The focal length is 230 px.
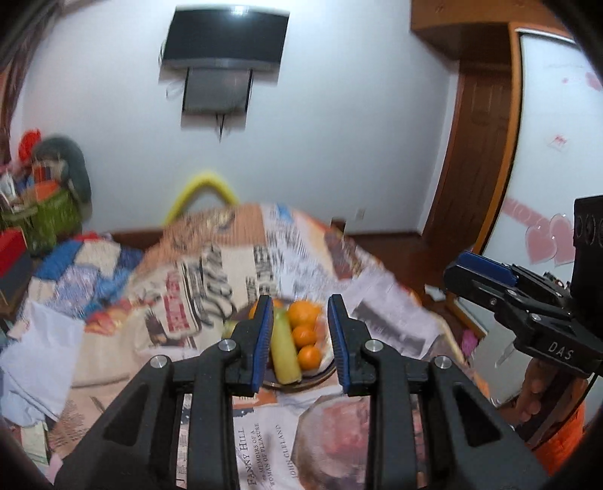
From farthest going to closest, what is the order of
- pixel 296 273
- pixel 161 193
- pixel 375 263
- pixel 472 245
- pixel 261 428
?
pixel 472 245, pixel 161 193, pixel 375 263, pixel 296 273, pixel 261 428

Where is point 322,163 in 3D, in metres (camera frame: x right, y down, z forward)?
(0.144, -0.586, 1.627)

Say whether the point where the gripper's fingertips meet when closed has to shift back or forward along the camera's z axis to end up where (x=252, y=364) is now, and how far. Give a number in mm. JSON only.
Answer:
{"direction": "back", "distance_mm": 58}

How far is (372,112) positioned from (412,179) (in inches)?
31.90

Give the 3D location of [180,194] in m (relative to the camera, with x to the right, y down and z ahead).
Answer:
(-0.808, -0.323, 1.366)

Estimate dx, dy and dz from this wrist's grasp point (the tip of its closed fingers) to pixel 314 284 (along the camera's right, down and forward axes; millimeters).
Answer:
(28, 59, 400)

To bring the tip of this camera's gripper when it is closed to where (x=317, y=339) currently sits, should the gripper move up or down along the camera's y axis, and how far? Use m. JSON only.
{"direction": "down", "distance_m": 0.111}

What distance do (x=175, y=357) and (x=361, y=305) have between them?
14.88 inches

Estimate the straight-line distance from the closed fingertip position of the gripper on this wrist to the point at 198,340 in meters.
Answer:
0.28

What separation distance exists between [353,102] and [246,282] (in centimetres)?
155.3

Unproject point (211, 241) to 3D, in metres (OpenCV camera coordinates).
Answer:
(-0.244, -0.006, 0.595)

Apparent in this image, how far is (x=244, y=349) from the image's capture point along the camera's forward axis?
0.256 feet

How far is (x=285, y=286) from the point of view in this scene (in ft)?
1.74

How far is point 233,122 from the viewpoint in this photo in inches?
49.97

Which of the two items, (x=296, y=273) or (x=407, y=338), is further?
(x=296, y=273)

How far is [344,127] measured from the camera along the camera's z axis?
153.6cm

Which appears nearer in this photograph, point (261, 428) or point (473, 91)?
point (261, 428)

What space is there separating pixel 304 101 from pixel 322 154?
414 mm

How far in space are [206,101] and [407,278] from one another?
1867 millimetres

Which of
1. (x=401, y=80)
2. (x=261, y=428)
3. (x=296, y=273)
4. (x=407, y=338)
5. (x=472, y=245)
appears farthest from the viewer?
(x=472, y=245)

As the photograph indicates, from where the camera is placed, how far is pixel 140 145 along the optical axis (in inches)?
43.30

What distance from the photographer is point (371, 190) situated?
1913 millimetres

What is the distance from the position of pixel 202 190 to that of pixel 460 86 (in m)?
2.52

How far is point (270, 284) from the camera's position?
0.53m

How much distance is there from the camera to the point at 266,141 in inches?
55.50

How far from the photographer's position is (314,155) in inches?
62.12

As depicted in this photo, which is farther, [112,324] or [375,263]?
[375,263]
